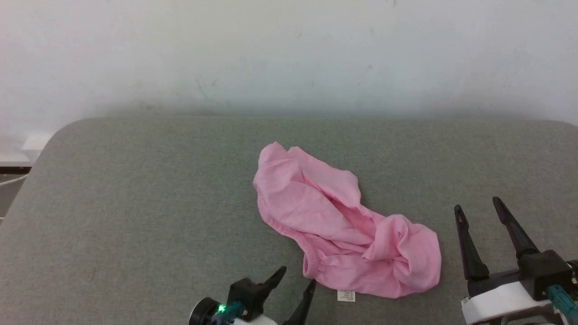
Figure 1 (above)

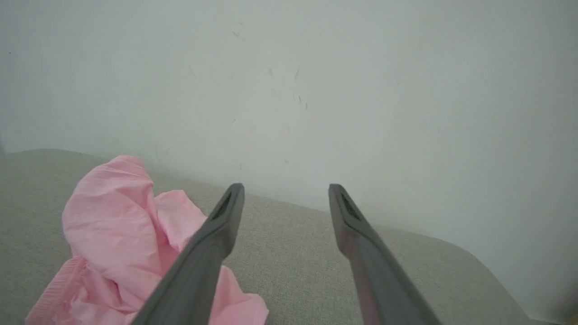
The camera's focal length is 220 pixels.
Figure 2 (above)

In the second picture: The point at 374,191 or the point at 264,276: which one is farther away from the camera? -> the point at 374,191
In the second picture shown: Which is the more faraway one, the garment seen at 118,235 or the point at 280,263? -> the point at 280,263
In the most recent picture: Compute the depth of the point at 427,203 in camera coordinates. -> around 54.2 centimetres
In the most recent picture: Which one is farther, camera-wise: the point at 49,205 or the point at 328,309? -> the point at 49,205
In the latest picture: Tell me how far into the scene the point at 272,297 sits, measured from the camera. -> around 25.2 centimetres
